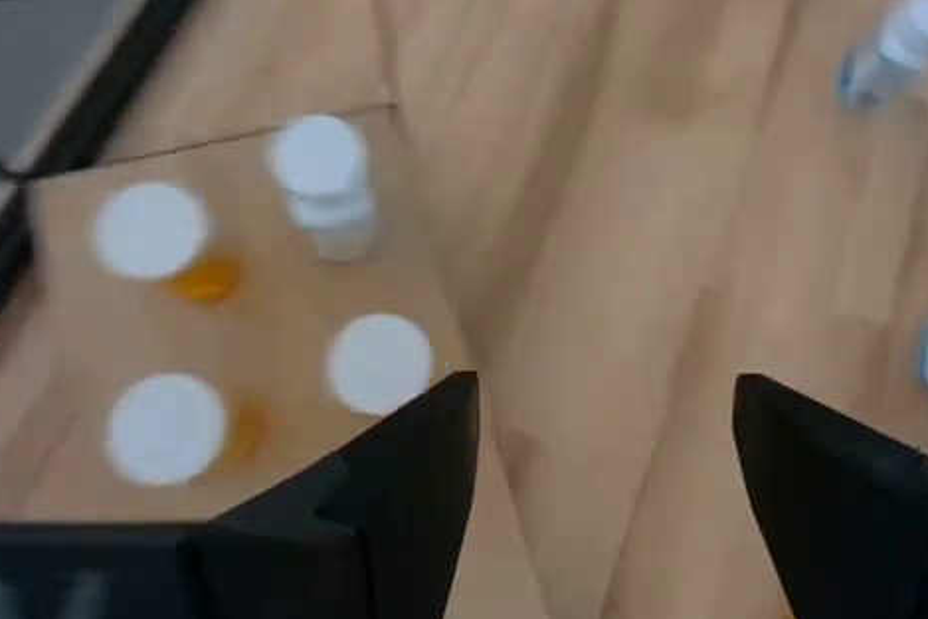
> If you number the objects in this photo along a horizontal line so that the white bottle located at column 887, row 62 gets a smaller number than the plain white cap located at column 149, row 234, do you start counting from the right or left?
Right.
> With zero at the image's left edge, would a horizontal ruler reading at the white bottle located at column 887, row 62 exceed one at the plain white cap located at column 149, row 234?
Yes.
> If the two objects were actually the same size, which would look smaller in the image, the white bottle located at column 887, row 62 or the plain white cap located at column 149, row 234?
The white bottle.
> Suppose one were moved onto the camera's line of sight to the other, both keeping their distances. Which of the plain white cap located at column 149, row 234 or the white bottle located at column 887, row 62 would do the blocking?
The plain white cap.
